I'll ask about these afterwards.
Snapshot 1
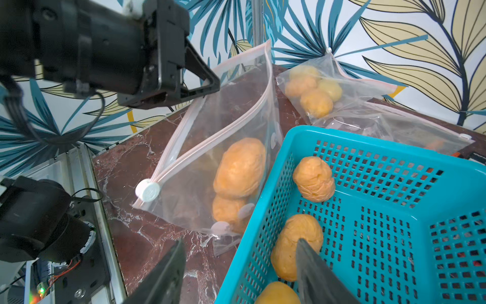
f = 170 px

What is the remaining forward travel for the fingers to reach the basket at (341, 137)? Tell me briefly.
Around 8 inches to go.
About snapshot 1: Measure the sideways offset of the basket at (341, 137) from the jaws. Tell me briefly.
Roughly 7 inches to the right for the basket at (341, 137).
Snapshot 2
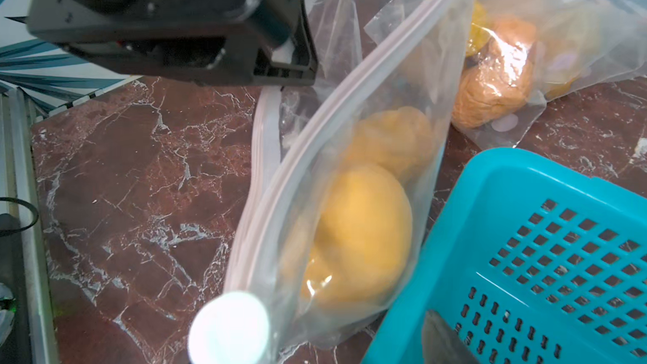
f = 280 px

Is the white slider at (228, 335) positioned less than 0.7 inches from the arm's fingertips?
No
